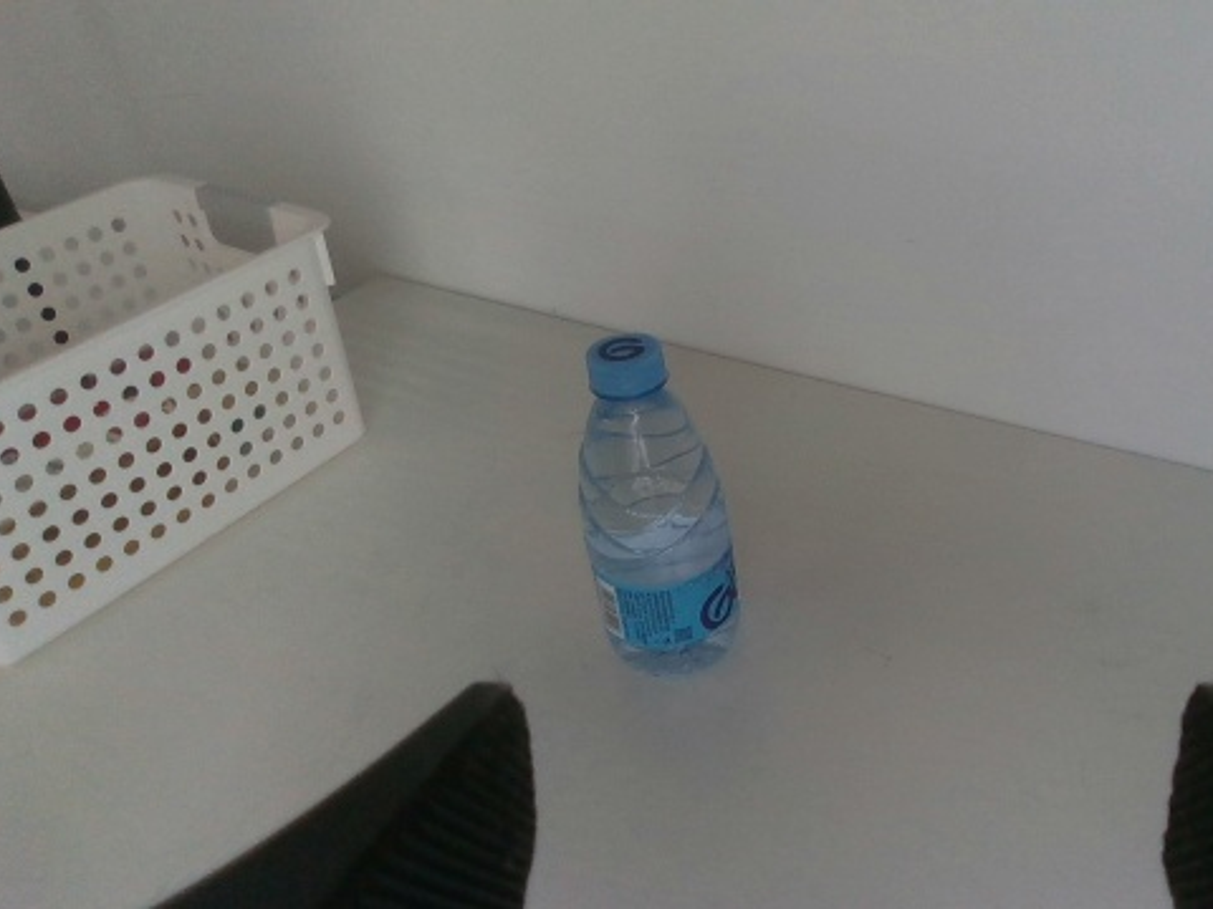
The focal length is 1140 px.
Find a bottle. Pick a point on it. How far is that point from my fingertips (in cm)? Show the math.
Where the fingertips would meet: pixel (847, 768), depth ≈ 11.9 cm
Bottle: pixel (650, 483), depth ≈ 47.7 cm
Forward = object depth − fingertip depth = 47.7 − 11.9 = 35.8 cm
Right of the fingertips ≈ -6.0 cm
Down from the fingertips ≈ -2.2 cm
Total distance = √(forward² + right² + down²) = √(35.8² + (-6.0)² + (-2.2)²) = 36.4 cm
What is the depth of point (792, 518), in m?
0.637
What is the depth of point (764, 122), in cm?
65.9
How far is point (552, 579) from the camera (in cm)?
60.8
